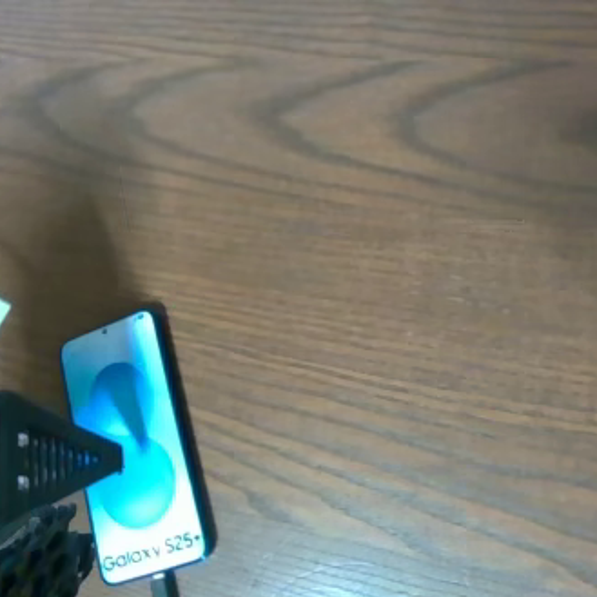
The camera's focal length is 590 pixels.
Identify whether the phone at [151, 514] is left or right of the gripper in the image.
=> Left
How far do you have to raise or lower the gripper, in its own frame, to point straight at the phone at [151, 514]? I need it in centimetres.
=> Down: 17.6 centimeters
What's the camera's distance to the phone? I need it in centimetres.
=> 34.7 centimeters
